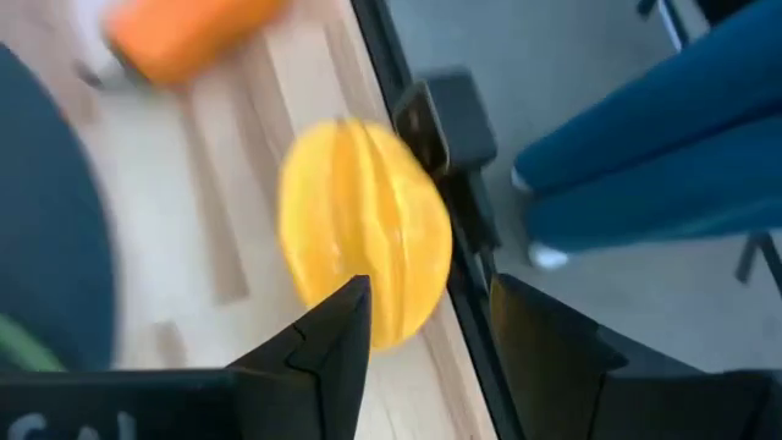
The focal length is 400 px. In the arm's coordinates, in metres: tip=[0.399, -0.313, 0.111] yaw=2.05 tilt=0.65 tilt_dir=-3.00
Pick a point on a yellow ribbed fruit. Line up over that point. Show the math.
Yellow ribbed fruit: at (364, 232)
Going straight down, the gripper lands at: (390, 304)
Gap right in the image ≈ -0.011 m
Gap up in the image ≈ 0.027 m
Image right, in the arm's axes = (cos(yaw), sin(yaw)) = (cos(2.05), sin(2.05)) = (-0.461, 0.887)
Image up, in the arm's axes = (-sin(yaw), cos(yaw)) = (-0.887, -0.461)
Move = gap right · image right + gap up · image up = -0.011 · (-0.461, 0.887) + 0.027 · (-0.887, -0.461) = (-0.019, -0.022) m
Goal = tip + move = (0.399, -0.313) + (-0.019, -0.022) = (0.380, -0.335) m
Length of the move = √((-0.019)² + (-0.022)²) = 0.029 m
Lined up to begin with (within 0.02 m)? 0.029 ≥ 0.02, so no
